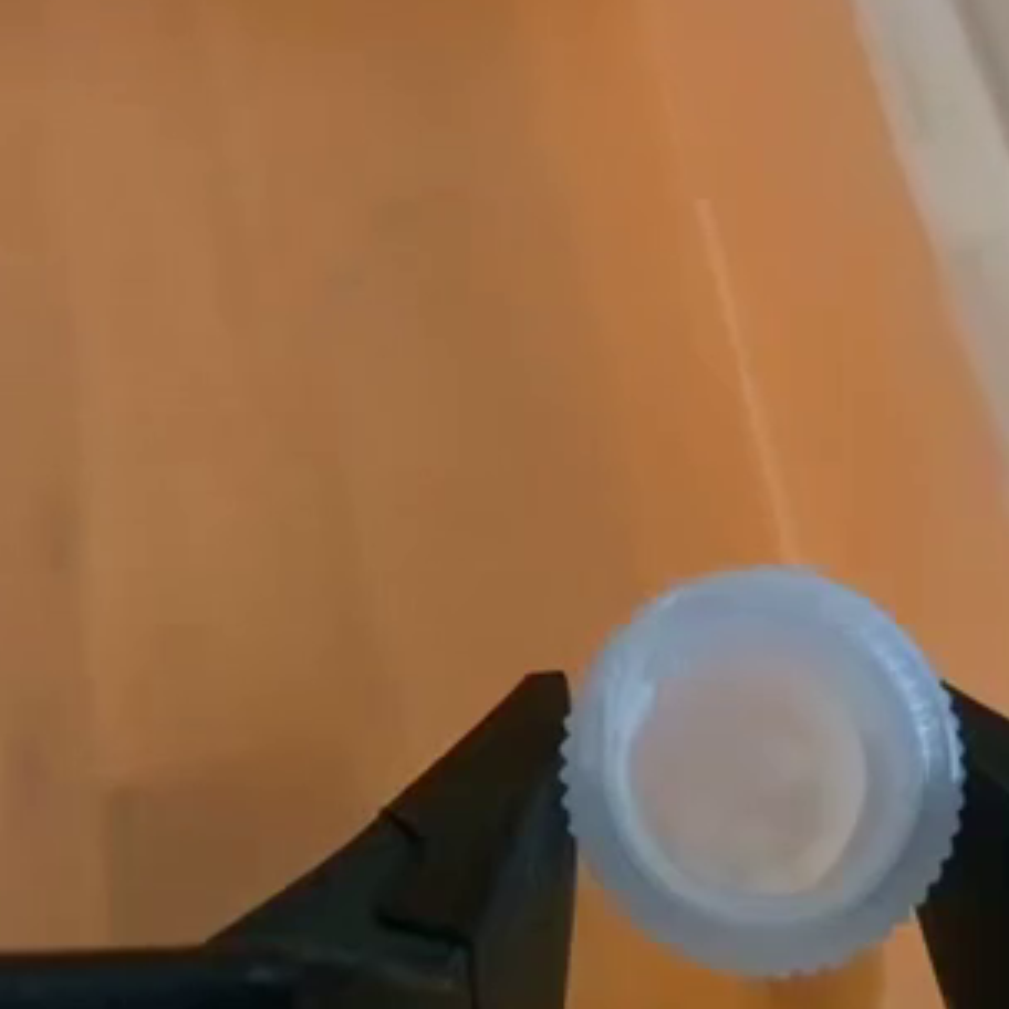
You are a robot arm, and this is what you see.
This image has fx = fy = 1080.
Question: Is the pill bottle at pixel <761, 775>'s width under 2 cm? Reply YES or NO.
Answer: NO

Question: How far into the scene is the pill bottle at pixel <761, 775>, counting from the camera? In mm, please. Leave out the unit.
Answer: 86

